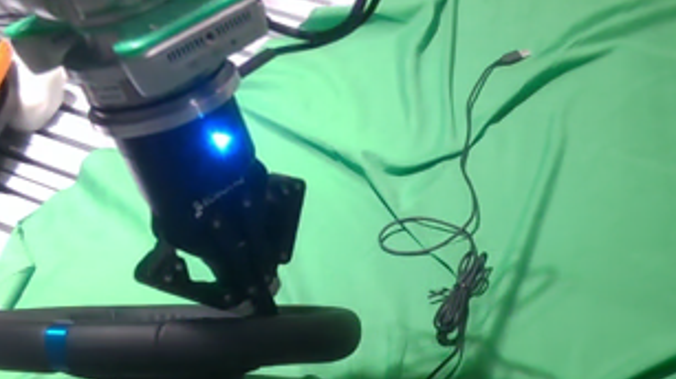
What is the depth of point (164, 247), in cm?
61.5
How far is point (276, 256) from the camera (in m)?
0.679
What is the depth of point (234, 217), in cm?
64.2
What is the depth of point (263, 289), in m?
0.675
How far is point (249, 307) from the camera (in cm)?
67.2
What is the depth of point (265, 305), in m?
0.687
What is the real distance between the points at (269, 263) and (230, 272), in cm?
3.6
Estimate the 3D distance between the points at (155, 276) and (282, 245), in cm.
9.7
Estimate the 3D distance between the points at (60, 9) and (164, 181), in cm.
11.0
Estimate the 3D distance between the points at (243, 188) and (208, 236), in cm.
3.9
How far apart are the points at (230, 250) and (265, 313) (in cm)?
7.1
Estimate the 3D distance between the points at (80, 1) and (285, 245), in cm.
21.2
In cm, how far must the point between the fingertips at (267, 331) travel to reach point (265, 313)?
1.3
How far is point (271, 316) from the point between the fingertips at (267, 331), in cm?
1.5
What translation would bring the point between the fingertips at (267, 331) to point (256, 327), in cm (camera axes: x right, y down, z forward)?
-0.4, -0.4, -1.7
